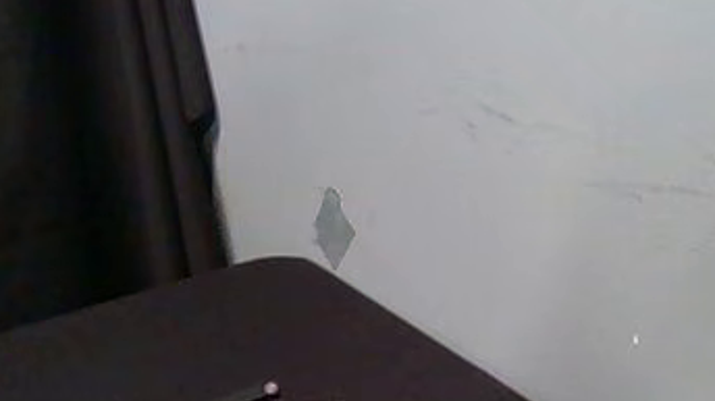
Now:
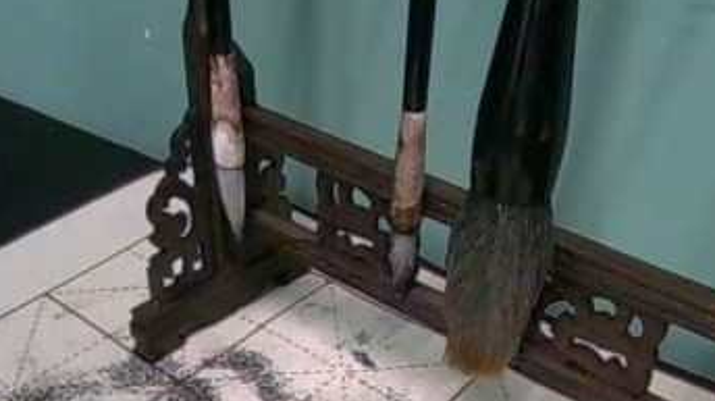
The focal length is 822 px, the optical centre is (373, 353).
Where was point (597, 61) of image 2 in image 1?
out of view
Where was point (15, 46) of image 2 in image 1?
[479, 313]
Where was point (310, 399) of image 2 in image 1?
out of view
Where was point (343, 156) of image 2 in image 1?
out of view
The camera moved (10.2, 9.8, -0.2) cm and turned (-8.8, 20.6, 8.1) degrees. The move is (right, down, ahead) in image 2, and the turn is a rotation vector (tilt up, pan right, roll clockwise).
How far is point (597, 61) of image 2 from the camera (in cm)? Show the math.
In image 1: out of view, so can't triangulate
Estimated depth: about 33.1 cm
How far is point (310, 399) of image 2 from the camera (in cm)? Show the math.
In image 1: out of view, so can't triangulate
Estimated depth: about 34.5 cm
